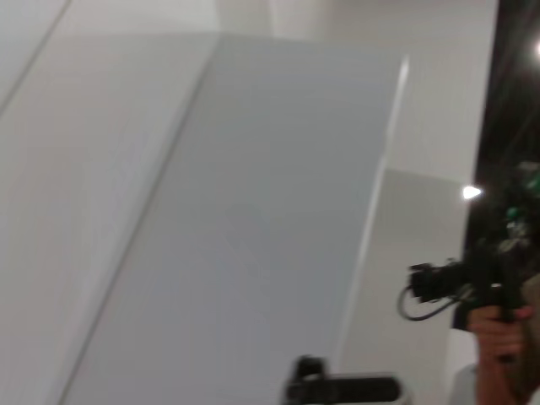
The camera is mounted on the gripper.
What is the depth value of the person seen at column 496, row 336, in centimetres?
The camera sees the person seen at column 496, row 336 at a depth of 75.3 centimetres.
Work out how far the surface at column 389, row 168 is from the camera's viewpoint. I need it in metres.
The camera sees the surface at column 389, row 168 at a depth of 1.964 metres.
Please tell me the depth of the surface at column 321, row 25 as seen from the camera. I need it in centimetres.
Measured from the camera, the surface at column 321, row 25 is 204.4 centimetres away.
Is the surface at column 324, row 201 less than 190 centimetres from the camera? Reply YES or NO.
YES
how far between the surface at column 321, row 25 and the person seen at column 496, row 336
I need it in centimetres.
From the surface at column 321, row 25 to the person seen at column 496, row 336 it is 157.8 centimetres.
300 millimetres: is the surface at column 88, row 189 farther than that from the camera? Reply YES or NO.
YES
